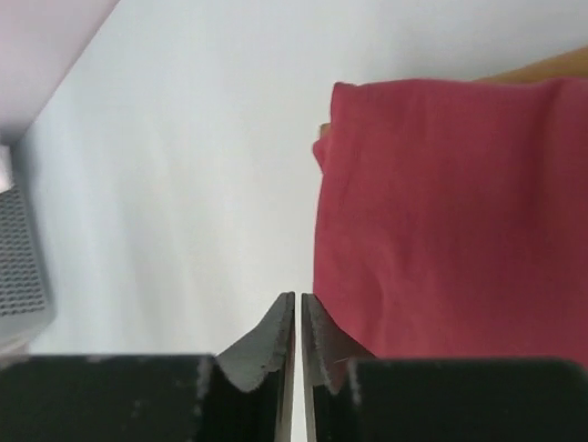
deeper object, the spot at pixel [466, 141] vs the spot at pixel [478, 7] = The spot at pixel [478, 7].
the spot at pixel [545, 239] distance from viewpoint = 18.8 centimetres.
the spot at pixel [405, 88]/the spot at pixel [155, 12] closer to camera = The spot at pixel [405, 88].
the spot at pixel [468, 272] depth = 20.6 centimetres.
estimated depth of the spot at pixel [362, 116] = 23.1 centimetres.
